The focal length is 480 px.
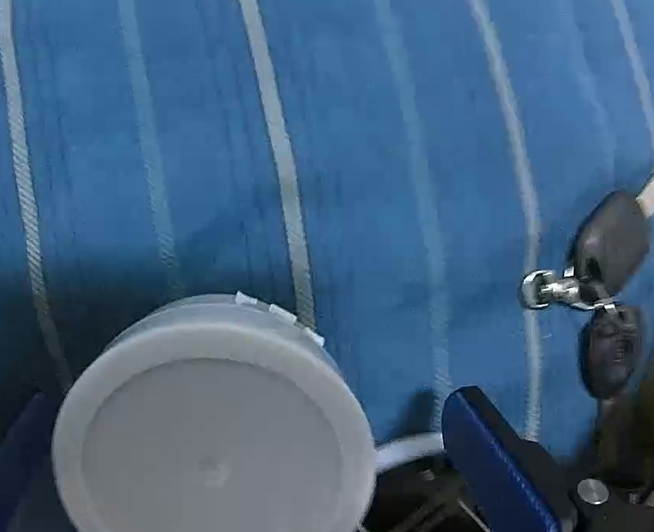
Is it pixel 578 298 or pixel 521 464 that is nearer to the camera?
pixel 521 464

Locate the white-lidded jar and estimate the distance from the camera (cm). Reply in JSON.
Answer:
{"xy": [216, 453], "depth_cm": 8.2}

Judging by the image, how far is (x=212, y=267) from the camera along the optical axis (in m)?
0.112

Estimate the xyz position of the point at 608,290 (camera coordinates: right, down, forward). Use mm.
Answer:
(90, 8, 131)

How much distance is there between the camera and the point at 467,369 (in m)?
0.126

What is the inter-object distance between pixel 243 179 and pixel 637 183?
0.422 feet

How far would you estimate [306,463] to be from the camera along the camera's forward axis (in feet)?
0.278

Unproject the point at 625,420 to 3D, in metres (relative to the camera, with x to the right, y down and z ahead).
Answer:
(0.111, 0.055, 0.141)

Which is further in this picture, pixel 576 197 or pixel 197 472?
pixel 576 197

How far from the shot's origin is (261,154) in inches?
4.39

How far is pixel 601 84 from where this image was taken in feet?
0.423

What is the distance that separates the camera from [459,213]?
0.401 ft

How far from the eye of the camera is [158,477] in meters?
0.081

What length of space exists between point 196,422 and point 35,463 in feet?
0.162

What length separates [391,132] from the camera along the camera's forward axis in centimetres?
11.7

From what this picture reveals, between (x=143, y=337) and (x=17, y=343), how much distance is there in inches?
2.14

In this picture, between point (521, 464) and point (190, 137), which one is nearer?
point (521, 464)

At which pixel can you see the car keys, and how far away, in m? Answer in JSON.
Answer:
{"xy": [607, 259], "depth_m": 0.130}

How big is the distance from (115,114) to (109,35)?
22mm
